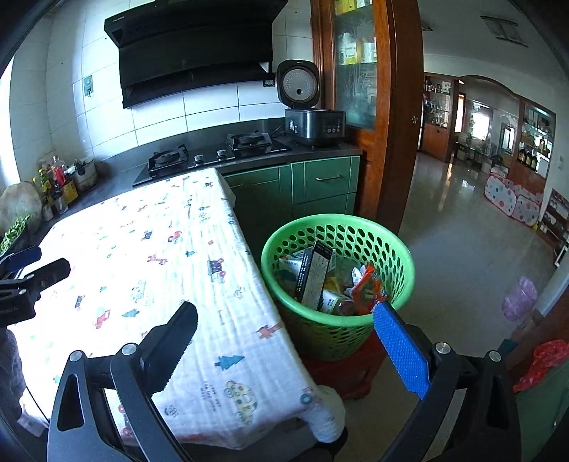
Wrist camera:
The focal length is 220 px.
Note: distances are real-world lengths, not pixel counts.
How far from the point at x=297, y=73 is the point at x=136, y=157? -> about 1.062m
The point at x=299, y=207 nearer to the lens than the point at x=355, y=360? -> no
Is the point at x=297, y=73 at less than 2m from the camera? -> yes
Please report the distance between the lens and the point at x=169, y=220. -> about 0.455m
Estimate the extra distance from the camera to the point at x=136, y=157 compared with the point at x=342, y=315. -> about 0.710m
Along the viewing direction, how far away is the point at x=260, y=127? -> about 1.246m
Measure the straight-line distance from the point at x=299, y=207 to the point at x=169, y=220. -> about 0.709m
